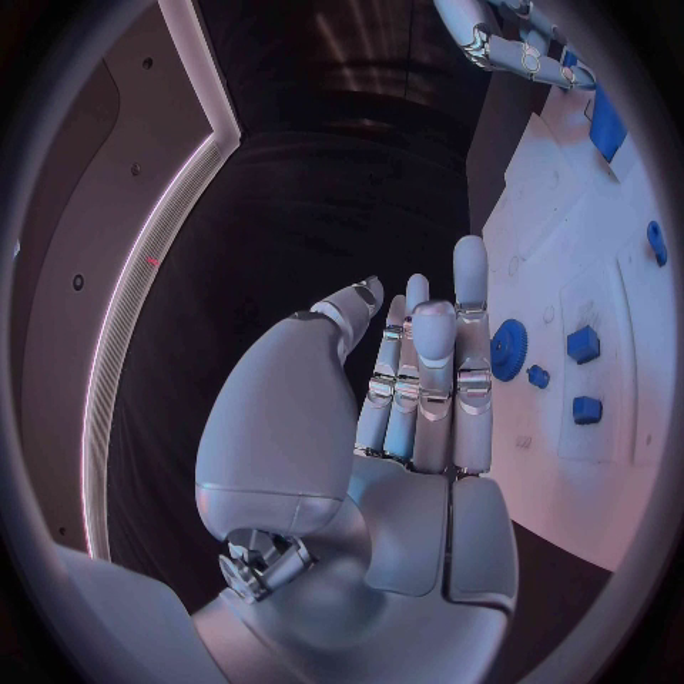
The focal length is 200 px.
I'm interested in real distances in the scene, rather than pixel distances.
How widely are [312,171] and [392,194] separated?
46.5 cm

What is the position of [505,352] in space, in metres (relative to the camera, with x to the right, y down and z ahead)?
(0.171, 0.008, 0.165)

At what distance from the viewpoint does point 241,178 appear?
3.388ft

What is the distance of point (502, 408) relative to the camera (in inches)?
6.77

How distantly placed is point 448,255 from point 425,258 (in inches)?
4.09

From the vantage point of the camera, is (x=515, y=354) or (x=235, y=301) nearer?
(x=515, y=354)

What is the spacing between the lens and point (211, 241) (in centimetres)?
91.6

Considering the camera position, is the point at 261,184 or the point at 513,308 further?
the point at 261,184

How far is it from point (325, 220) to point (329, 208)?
0.202ft

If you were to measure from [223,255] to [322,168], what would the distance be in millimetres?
659

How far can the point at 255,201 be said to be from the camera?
3.058ft

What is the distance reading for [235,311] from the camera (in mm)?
772

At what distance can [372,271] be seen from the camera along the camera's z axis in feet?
2.35

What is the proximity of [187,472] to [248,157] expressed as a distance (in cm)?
165.0

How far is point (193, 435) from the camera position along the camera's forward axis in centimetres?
67.4

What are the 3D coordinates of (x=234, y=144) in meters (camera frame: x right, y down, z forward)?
(-0.951, -1.377, 1.186)

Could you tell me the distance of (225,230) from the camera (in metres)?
0.92

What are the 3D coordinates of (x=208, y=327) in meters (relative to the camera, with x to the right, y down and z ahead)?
(-0.630, -0.061, 0.776)

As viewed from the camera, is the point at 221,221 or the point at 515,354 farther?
the point at 221,221

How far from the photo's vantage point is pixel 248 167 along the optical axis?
1056 millimetres

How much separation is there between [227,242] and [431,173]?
112.7 centimetres
